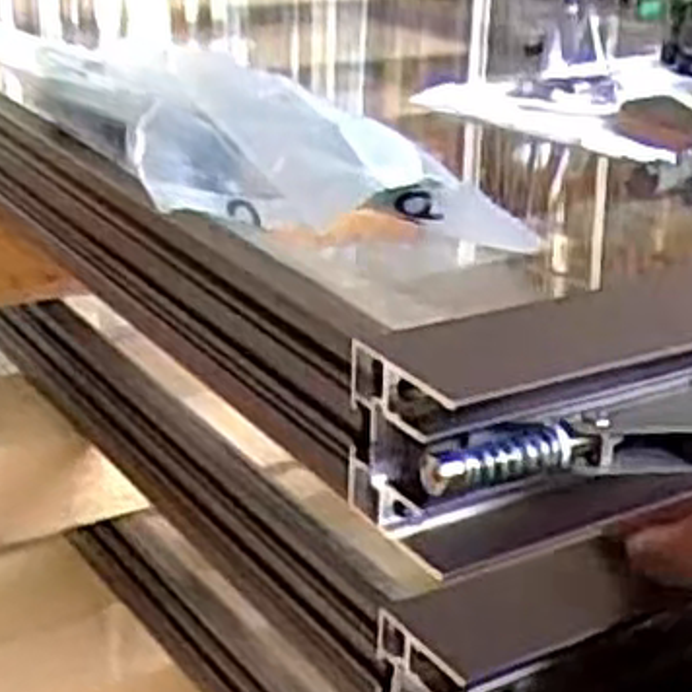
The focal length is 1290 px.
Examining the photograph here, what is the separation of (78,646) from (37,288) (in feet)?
0.45

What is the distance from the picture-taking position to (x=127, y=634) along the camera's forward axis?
49.8cm

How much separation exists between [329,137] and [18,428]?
195mm

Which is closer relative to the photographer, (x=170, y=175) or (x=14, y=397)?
(x=170, y=175)

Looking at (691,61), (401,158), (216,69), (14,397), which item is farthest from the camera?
(691,61)

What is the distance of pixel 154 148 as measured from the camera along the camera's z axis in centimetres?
34.0

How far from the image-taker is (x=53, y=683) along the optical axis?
0.50 metres

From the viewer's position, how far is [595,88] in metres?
0.53

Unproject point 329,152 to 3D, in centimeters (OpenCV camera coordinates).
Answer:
(-0.4, -4.7, 32.7)

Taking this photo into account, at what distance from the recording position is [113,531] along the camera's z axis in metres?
0.49

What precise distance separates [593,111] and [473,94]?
1.92 inches

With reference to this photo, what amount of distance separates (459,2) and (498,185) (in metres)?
1.15

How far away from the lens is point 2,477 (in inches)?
17.85

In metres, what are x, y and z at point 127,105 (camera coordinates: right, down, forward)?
(-0.058, -0.064, 0.363)

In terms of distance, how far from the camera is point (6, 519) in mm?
460

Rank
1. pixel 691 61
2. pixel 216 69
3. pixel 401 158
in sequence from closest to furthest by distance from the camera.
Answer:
1. pixel 401 158
2. pixel 216 69
3. pixel 691 61

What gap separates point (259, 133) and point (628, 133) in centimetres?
18.5

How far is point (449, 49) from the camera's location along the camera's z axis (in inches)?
65.83

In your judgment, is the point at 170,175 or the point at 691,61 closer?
the point at 170,175

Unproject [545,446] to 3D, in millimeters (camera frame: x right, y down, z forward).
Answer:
(39, 19, 248)

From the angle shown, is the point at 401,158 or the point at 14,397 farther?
the point at 14,397

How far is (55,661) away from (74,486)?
0.08 m

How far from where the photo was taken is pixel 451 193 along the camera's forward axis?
12.81 inches
